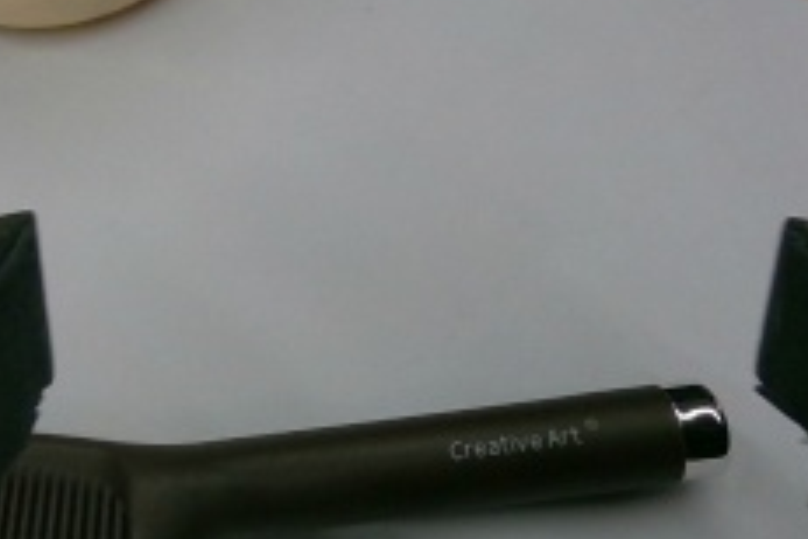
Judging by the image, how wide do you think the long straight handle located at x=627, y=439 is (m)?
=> 0.016 meters, roughly.
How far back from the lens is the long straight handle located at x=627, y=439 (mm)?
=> Roughly 142 millimeters from the viewpoint.
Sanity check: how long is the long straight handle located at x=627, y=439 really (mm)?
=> Probably 100 millimeters.
